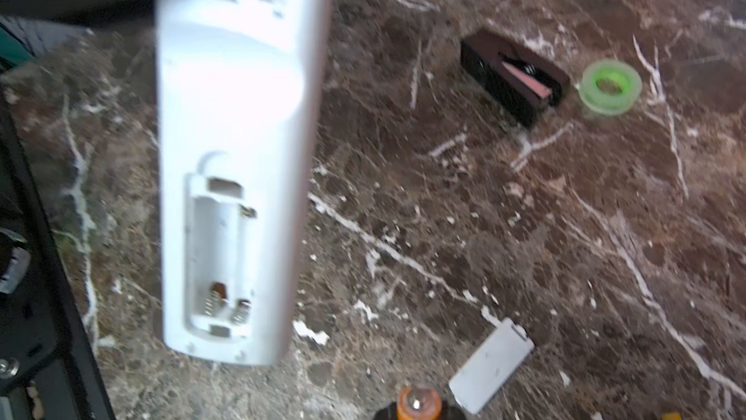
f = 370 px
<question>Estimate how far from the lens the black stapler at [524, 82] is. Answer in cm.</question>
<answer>33.6 cm</answer>
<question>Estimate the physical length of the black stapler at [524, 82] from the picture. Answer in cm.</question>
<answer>9.7 cm</answer>
